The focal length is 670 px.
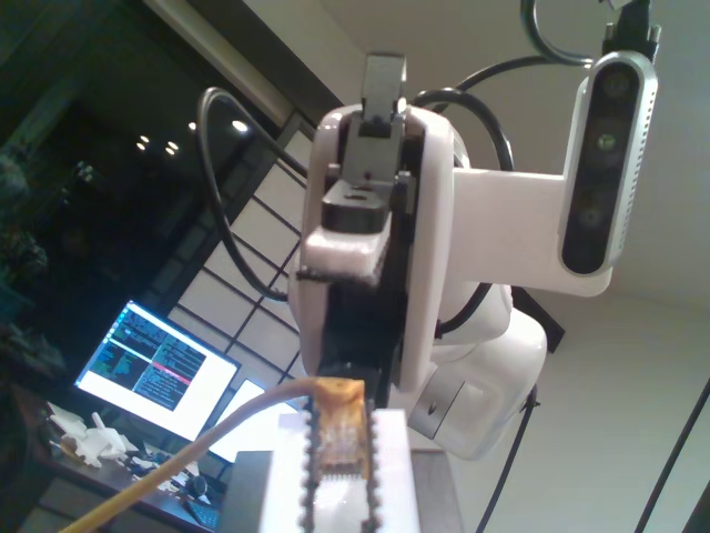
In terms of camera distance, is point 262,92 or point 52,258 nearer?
point 52,258

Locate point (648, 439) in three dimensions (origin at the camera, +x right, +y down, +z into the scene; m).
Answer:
(1.491, 0.854, 3.485)

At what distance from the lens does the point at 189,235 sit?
11.514 feet

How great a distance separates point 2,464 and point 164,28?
239.0 centimetres

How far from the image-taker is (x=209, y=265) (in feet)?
11.23

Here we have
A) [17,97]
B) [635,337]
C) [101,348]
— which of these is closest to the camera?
[101,348]

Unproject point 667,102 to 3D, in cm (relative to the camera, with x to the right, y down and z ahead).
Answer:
(116.8, -63.4, 256.5)

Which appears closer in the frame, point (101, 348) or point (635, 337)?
point (101, 348)

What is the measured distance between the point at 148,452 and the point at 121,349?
13.59 inches

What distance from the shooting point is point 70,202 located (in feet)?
10.66

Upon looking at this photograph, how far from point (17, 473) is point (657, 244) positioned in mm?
2968

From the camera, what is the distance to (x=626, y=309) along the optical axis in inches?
157.03

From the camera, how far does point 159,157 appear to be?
11.285 feet

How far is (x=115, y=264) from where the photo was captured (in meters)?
3.34

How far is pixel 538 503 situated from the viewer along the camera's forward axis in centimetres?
366.6

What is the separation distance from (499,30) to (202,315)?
75.67 inches

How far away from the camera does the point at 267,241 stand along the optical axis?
375.4cm

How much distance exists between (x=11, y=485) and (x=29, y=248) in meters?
1.79

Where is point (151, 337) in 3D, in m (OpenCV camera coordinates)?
(-0.685, 0.218, 2.273)

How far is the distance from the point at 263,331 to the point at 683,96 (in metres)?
2.19

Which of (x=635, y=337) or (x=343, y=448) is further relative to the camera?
(x=635, y=337)

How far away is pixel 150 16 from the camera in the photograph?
11.055ft

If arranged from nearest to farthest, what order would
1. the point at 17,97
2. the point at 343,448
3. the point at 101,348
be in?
the point at 343,448
the point at 101,348
the point at 17,97
